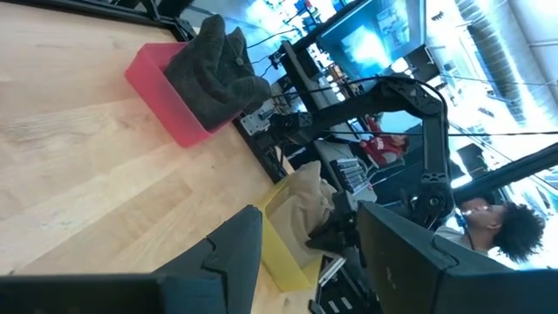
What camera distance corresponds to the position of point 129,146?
1.395ft

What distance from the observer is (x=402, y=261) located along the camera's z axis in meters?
0.073

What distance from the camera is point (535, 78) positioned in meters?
3.559

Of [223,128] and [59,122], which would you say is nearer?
[59,122]

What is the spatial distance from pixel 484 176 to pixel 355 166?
2.144 feet

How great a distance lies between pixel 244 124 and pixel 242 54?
0.184m

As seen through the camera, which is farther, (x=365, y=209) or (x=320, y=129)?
(x=320, y=129)

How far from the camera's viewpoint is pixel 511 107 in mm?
3904

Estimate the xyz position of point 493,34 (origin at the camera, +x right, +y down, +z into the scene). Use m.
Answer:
(2.831, -1.671, 3.717)

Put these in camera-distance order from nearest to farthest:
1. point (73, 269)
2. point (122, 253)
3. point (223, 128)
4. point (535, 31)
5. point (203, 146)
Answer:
1. point (73, 269)
2. point (122, 253)
3. point (203, 146)
4. point (223, 128)
5. point (535, 31)

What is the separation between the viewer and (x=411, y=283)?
70mm

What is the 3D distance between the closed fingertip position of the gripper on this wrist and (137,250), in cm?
32.7

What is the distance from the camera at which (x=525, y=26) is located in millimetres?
3473

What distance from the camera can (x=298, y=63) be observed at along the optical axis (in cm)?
114.7

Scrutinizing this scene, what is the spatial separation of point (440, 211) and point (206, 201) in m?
0.408

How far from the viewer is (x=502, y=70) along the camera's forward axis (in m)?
3.800

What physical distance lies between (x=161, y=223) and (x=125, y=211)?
0.184ft

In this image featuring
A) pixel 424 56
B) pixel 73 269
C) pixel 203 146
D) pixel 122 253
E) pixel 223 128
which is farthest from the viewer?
pixel 424 56

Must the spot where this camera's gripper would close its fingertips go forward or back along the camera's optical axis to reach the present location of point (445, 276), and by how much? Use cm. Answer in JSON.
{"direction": "back", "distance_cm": 5.3}

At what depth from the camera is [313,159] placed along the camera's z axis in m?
1.104

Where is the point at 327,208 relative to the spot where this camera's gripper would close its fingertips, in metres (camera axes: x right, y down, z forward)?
(0.087, 0.084, 0.487)

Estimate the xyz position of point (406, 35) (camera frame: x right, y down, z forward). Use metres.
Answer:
(0.575, -0.571, 1.283)

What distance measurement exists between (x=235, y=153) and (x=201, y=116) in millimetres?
147

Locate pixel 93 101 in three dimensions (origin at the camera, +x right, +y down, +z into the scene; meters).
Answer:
(-0.275, -0.086, 0.410)

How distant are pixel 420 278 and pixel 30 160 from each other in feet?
1.272

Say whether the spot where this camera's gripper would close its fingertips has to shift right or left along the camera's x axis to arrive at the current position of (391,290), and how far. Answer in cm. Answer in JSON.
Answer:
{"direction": "right", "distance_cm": 2.1}

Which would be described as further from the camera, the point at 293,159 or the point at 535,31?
the point at 535,31
